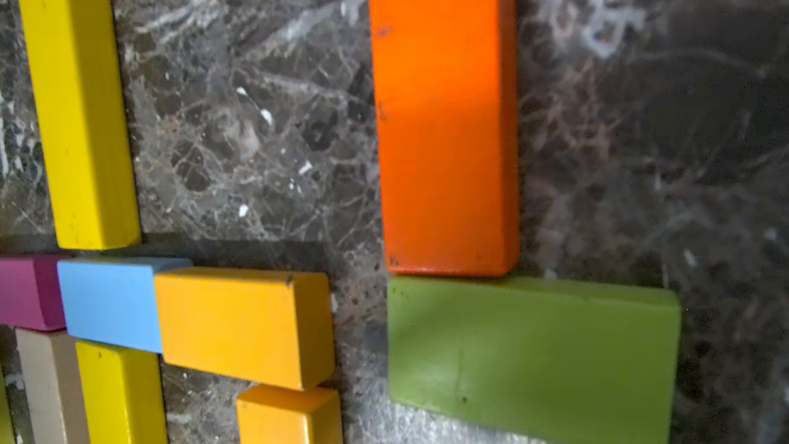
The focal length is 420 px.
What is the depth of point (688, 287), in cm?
8.6
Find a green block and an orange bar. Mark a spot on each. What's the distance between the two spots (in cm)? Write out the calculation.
Green block: pixel (532, 369), depth ≈ 8.8 cm
Orange bar: pixel (443, 69), depth ≈ 8.7 cm
Offset in the image plane ≈ 6.1 cm
Depth offset = 8.8 - 8.7 = 0.1 cm
Total distance = sqrt(offset in the image plane^2 + depth offset^2) = sqrt(6.1^2 + 0.1^2) = 6.1 cm
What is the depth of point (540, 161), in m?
0.095
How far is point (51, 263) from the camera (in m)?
0.177
